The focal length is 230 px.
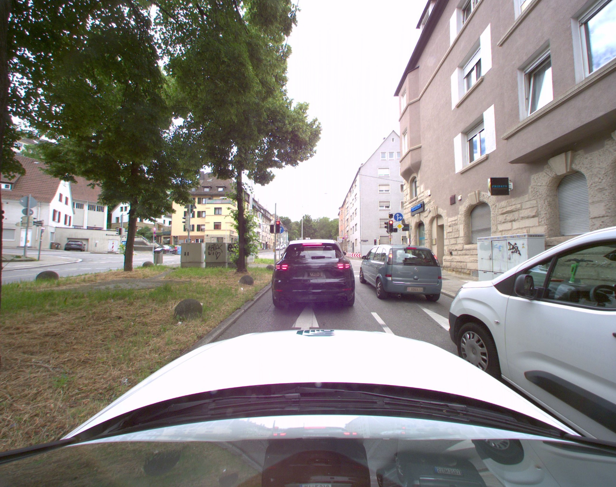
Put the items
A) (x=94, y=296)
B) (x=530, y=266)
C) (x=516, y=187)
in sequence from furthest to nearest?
(x=516, y=187) → (x=94, y=296) → (x=530, y=266)

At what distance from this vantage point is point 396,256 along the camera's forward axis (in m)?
6.42

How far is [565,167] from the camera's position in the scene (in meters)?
6.26

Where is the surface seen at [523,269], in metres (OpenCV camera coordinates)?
(2.04, 0.26, 2.23)

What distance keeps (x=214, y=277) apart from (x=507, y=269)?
28.7ft

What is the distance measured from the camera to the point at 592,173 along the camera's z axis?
5636 mm

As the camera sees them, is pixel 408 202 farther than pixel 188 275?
Yes

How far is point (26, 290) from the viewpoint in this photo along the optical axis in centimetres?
585

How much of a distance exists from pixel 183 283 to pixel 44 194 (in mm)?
40996

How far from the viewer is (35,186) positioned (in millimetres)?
31691

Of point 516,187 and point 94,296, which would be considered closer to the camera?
point 94,296

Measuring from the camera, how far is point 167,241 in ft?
166

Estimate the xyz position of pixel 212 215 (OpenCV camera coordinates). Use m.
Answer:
(-20.44, -5.37, 47.27)

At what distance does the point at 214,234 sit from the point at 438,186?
143 feet

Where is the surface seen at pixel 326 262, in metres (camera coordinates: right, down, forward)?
(0.31, 0.44, 5.04)

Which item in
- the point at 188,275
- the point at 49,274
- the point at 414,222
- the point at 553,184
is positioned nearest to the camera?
the point at 553,184

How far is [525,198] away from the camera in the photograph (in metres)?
7.50

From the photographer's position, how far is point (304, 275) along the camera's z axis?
502cm

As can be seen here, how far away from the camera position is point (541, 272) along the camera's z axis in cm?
202

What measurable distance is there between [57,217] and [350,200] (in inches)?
1896

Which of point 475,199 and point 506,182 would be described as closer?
point 506,182

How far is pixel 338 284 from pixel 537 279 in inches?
130

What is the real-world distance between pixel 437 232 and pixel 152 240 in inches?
1880
